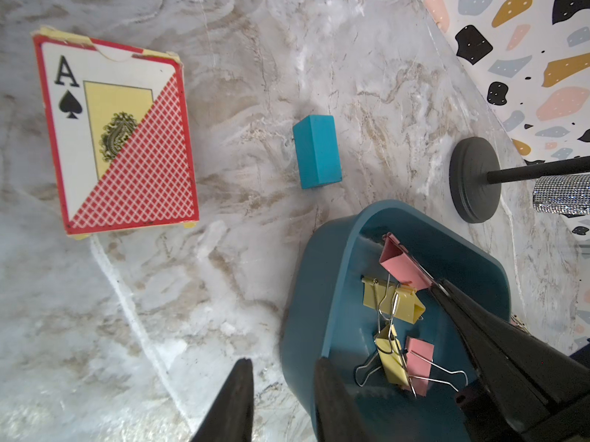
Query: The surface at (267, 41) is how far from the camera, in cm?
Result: 20.6 centimeters.
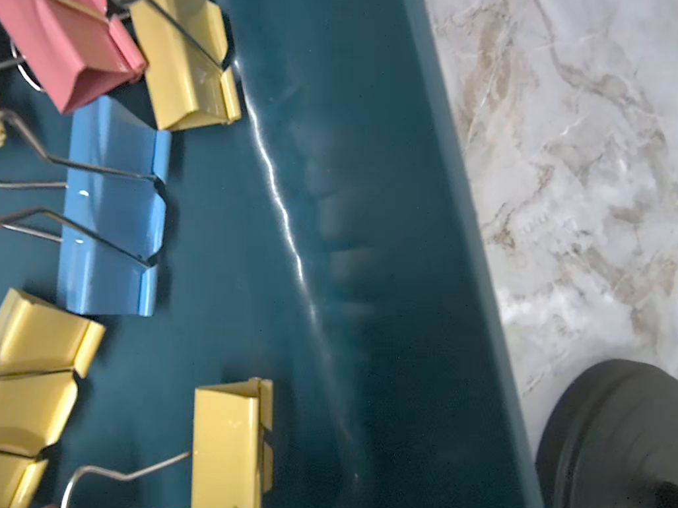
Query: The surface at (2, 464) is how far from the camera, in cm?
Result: 9.3 centimeters.
